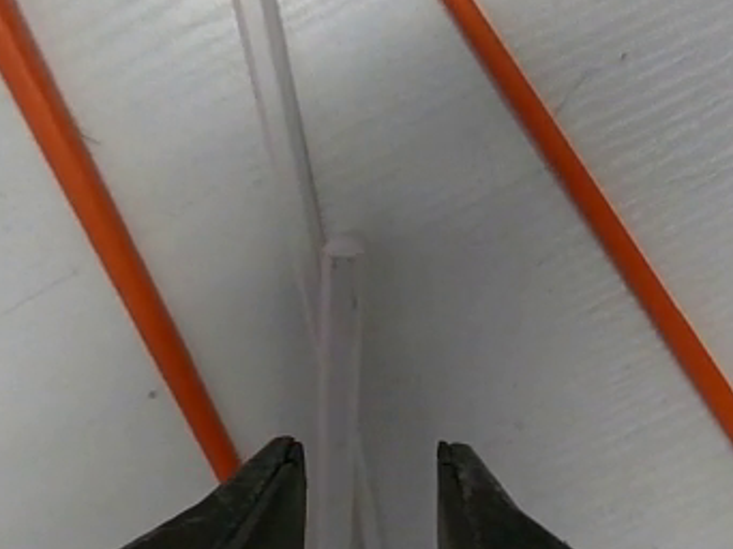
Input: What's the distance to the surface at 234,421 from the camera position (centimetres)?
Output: 17.5 cm
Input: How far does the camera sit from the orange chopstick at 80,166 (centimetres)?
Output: 15.9 cm
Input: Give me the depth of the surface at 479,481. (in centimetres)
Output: 11.6 cm
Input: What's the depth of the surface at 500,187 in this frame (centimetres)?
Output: 15.9 cm
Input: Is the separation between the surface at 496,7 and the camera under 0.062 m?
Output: no
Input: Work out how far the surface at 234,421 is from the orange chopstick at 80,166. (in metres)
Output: 0.058 m
